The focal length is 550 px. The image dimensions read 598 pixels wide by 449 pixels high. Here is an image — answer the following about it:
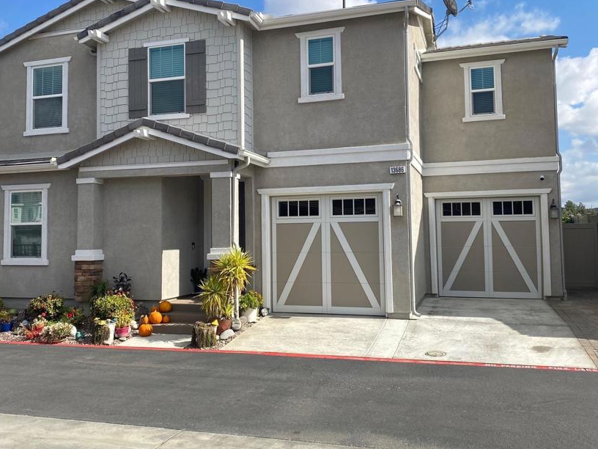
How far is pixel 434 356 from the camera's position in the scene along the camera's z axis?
9453mm

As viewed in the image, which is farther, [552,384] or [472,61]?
[472,61]

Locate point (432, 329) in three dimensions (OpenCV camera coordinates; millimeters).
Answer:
(2653, 2080, 11215)

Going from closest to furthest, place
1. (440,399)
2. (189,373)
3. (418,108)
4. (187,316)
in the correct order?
(440,399)
(189,373)
(187,316)
(418,108)

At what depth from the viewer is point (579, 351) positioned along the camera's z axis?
31.1ft

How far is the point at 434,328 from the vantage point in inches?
443

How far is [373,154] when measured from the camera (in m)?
12.2

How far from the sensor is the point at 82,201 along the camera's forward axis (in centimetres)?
1262

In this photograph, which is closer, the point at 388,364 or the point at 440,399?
the point at 440,399

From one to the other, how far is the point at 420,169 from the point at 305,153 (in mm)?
3420

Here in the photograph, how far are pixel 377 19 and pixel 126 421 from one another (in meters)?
9.66

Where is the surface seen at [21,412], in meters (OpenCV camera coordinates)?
(-3.53, 2.39, 7.09)

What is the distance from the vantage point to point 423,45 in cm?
1539

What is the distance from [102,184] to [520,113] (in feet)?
35.0

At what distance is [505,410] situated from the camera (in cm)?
676

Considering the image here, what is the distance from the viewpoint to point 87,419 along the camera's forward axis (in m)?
6.78

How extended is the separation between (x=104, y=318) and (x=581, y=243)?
1377 cm

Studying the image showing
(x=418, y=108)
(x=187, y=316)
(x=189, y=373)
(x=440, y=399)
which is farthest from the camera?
(x=418, y=108)

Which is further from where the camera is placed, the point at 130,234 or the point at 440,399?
the point at 130,234

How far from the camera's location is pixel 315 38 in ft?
41.5

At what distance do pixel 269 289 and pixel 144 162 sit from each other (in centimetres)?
402

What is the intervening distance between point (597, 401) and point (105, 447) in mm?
5812

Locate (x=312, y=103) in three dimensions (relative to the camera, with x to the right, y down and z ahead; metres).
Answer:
(0.31, -2.76, 12.60)
